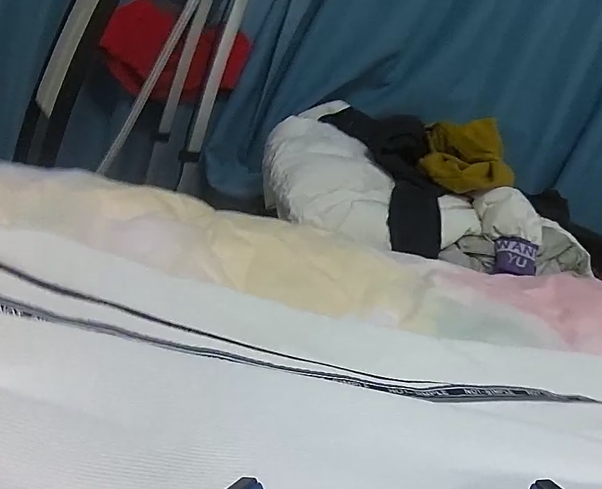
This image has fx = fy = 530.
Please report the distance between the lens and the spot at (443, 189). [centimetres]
The spot at (443, 189) sits about 115.6 centimetres away.
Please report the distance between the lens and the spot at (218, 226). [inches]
18.7 inches or so.
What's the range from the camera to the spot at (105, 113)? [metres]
About 1.405 metres.
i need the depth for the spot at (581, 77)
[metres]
That's 1.497 metres.
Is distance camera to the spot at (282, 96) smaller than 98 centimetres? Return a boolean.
False
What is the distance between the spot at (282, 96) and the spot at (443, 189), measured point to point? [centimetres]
approx 55.7 centimetres
